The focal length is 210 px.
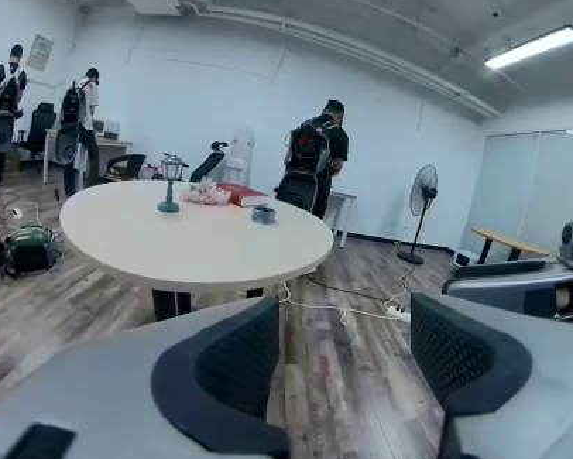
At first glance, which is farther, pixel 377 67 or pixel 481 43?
pixel 377 67

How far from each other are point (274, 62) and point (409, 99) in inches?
93.43

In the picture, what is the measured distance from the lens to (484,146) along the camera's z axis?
2703mm

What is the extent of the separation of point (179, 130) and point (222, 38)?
1626 mm

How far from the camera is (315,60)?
2.75m

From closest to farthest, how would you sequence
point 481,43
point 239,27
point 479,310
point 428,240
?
point 479,310
point 481,43
point 239,27
point 428,240

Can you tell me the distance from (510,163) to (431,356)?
4215mm

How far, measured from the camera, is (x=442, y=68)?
2.29m

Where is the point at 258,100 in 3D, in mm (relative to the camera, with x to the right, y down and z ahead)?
(-504, -1925, 2974)

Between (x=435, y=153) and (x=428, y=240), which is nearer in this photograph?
(x=435, y=153)

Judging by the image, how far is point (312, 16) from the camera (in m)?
2.27

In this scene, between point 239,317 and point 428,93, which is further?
point 428,93

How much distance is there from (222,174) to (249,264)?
9.378ft

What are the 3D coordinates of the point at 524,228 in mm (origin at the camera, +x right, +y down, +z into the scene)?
(3335, 131, 1881)

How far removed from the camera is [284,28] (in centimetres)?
226.8

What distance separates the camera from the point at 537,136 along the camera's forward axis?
61.98 inches

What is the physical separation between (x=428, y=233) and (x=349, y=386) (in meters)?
3.37

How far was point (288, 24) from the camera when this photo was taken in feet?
7.21

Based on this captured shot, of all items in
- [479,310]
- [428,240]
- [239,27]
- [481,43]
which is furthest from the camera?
[428,240]

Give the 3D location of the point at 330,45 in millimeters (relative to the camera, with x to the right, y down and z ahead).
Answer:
(493, -2636, 2367)

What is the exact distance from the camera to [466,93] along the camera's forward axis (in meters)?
2.18

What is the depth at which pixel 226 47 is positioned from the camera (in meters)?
2.75

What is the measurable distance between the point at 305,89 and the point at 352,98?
30.04 inches
